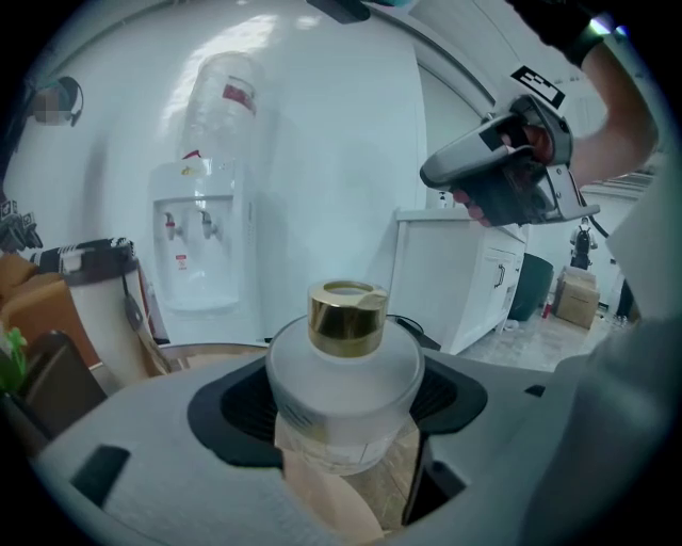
camera to point 328,238 distance pls
=> Roughly 77.3 centimeters.
Between point 347,167 and point 286,164, what's the distance?
=> Around 30.0 centimeters.
Is point 347,167 in excess of 31 centimeters from the lens? True or false?
=> True.
Compute the depth of point 478,243 in camera coordinates.
=> Close to 48.1 centimeters.
Estimate how far from the lens point 394,227 is.
=> 89.0 centimeters, roughly.
Which sits in front relative to the camera, point 420,294 or point 240,226?
=> The closer one is point 240,226.
What distance is point 286,164 from the camera at?
=> I'd say 62.4 centimeters.
